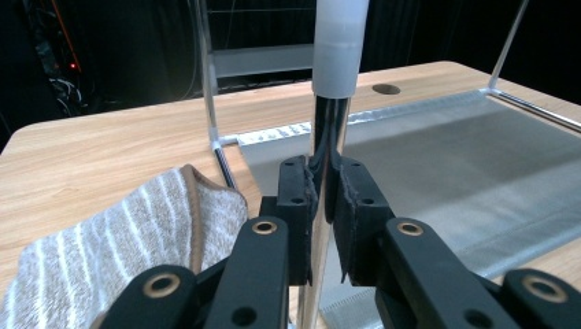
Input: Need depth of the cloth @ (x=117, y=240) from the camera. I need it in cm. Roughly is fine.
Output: 18 centimeters
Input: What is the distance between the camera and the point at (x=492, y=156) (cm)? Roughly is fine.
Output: 36 centimeters
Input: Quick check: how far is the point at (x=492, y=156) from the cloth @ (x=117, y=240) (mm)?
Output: 398 millimeters
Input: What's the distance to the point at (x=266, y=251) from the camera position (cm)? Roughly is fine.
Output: 6 centimeters
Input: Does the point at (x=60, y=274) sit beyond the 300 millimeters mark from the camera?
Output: no
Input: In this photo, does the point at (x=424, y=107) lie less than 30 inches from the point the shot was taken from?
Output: yes
